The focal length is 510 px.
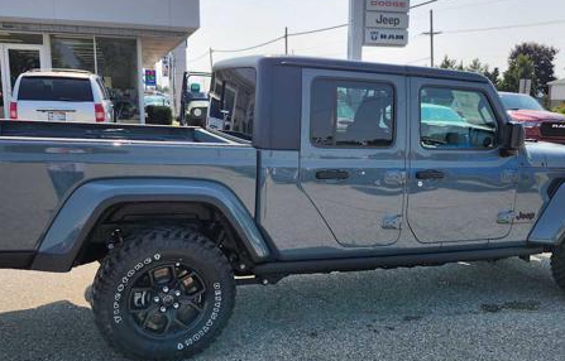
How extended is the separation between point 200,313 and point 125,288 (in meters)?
0.49

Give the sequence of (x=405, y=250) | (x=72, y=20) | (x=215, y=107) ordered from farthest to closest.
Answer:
(x=72, y=20)
(x=215, y=107)
(x=405, y=250)

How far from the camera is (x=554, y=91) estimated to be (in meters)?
64.1

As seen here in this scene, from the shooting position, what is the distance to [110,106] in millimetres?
10747

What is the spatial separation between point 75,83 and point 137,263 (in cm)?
749

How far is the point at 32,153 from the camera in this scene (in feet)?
9.49

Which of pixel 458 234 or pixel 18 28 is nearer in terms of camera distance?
pixel 458 234

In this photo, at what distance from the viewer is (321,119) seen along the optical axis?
133 inches

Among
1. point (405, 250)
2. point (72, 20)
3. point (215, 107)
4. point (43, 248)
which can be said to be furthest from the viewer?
point (72, 20)

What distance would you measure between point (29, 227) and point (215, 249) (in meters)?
1.05

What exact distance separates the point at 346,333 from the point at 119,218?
5.72ft

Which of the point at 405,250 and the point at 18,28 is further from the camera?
the point at 18,28

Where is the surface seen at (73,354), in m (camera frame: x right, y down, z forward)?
(-1.31, 1.09, 3.33)

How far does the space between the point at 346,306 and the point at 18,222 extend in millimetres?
2436

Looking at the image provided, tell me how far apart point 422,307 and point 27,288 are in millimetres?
3260

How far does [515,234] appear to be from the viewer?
12.9 feet

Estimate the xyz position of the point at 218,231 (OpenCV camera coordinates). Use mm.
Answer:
(-441, 351, 3550)

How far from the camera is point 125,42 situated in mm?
15371

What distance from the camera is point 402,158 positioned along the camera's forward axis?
353 cm

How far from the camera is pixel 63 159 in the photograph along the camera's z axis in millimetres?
2936

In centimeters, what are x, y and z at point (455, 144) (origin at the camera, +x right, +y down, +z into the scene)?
(132, -27, 376)

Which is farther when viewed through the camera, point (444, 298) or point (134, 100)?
point (134, 100)

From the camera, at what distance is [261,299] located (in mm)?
4252
